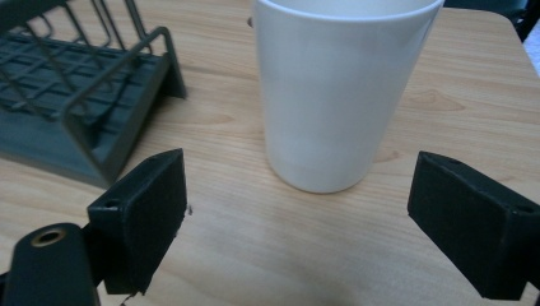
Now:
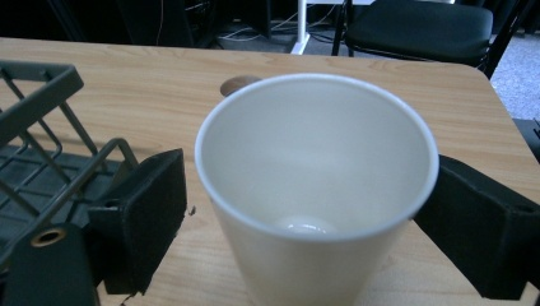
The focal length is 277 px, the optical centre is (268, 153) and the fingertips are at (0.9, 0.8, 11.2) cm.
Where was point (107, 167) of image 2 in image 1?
[152, 54]
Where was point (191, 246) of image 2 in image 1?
[219, 134]
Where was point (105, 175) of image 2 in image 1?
[149, 64]
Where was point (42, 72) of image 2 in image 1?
out of view
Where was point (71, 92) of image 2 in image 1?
out of view
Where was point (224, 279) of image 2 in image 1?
[249, 158]
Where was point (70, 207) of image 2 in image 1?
[119, 86]
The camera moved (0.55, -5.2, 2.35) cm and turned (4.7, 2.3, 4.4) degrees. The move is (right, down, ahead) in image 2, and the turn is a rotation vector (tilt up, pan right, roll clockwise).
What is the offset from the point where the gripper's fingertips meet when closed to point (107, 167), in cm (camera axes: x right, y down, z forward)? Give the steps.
Match in image 1: (152, 54)
Lens distortion: small
Corrected for the turn = (152, 54) rotated by (-4.7, -2.3, -4.4) degrees = (135, 87)
Parallax in y = 87 - 167 = -80 px
Pixels from centre = 87 - 153 = -66 px
Depth = (focal length * move down - pixels from centre * move ahead) / parallax = (277 * (-5.2) - (-66) * 2.35) / (-80) = (-1440.4 - (-155.1)) / (-80) = -1285.3 / (-80) = 16.1 cm
Right of the camera = (x - centre x) * depth / focal length = (107 - 268) * 16.1 / 277 = -9.4 cm
Down from the camera = (y - centre y) * depth / focal length = (167 - 153) * 16.1 / 277 = 0.8 cm
From the fingertips = (right, down, depth) - fingertips = (-9.4, 0.8, 16.1) - (0.9, 0.8, 11.2) = (-10.3, 0.0, 4.9) cm
Is that point where the fingertips would close? no
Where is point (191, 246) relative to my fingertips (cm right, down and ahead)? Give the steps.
Match in image 1: (219, 134)
Lens distortion: small
Corrected for the turn = (219, 134) rotated by (-4.7, -2.3, -4.4) degrees = (207, 161)
Parallax in y = 161 - 246 = -85 px
Pixels from centre = 161 - 153 = 8 px
Depth = (focal length * move down - pixels from centre * move ahead) / parallax = (277 * (-5.2) - 8 * 2.35) / (-85) = (-1440.4 - 18.8) / (-85) = -1459.2 / (-85) = 17.2 cm
Right of the camera = (x - centre x) * depth / focal length = (191 - 268) * 17.2 / 277 = -4.8 cm
Down from the camera = (y - centre y) * depth / focal length = (246 - 153) * 17.2 / 277 = 5.8 cm
From the fingertips = (right, down, depth) - fingertips = (-4.8, 5.8, 17.2) - (0.9, 0.8, 11.2) = (-5.7, 5.0, 6.0) cm
Is that point where the fingertips would close? no
